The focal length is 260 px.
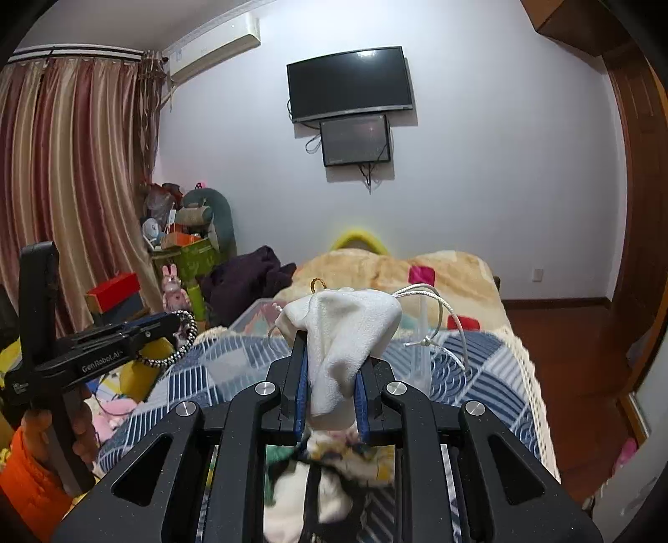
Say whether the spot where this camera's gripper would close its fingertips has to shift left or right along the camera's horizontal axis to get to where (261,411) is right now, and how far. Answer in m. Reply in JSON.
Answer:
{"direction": "left", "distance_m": 0.021}

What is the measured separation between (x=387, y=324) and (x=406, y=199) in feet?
4.911

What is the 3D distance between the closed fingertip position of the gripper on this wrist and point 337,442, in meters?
0.126

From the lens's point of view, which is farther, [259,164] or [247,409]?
[259,164]

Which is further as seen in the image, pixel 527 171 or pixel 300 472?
pixel 527 171

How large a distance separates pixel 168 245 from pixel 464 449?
1.777 m

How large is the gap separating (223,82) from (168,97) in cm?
65.9

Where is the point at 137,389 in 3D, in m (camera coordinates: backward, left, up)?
(-0.162, 0.162, -0.095)

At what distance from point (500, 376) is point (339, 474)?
19.9cm

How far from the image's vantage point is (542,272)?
132.3 centimetres

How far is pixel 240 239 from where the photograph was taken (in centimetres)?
186.9

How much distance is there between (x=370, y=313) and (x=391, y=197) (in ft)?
4.915

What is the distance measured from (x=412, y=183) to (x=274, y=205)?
36.16 inches

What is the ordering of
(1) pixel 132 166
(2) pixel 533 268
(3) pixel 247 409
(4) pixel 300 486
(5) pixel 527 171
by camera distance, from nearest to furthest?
(3) pixel 247 409 → (4) pixel 300 486 → (5) pixel 527 171 → (2) pixel 533 268 → (1) pixel 132 166

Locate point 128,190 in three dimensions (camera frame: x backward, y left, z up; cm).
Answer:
(-145.2, 150.6, 66.2)

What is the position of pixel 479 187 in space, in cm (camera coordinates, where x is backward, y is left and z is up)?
(-128.6, -92.1, 54.0)

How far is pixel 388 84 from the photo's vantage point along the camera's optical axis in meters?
1.145

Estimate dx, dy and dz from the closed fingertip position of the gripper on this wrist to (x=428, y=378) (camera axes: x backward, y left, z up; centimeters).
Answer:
(-5.9, -8.2, -4.5)

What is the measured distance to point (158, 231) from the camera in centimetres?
166.1

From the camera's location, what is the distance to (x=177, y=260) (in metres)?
1.495

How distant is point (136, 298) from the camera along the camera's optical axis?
3.278 ft

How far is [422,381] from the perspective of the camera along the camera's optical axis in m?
0.186

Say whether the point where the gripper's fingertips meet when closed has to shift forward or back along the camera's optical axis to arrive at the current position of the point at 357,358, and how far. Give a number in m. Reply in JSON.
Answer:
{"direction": "back", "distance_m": 0.032}

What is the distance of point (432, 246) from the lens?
151.6 centimetres

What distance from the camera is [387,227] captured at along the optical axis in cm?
155.3

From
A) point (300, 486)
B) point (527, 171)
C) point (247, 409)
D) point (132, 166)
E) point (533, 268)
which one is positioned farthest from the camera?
point (132, 166)

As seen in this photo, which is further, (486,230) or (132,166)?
(132,166)
